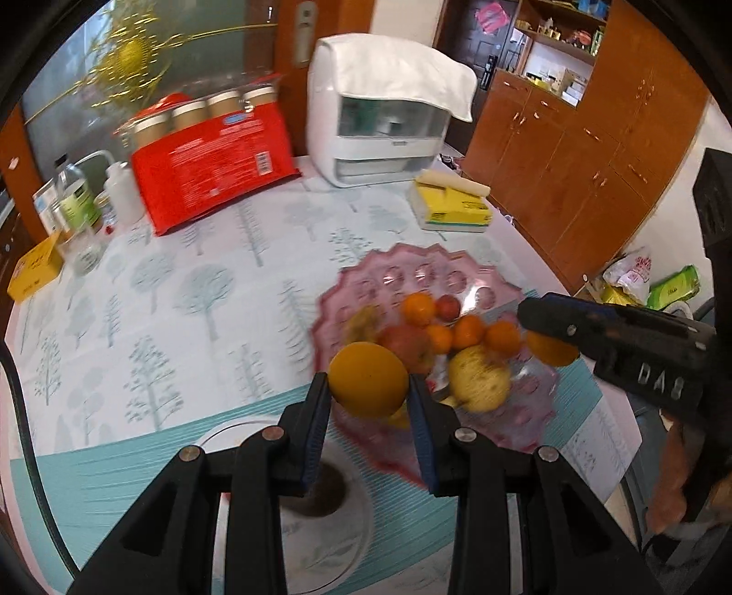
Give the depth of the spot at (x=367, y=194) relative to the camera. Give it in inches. approx. 20 inches
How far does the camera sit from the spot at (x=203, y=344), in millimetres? approx. 294 millimetres
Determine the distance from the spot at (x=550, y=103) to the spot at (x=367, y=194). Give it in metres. approx. 1.66 metres
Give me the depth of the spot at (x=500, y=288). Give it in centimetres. approx. 33 centimetres
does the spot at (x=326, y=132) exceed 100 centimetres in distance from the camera no
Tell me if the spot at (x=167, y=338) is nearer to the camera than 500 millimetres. yes
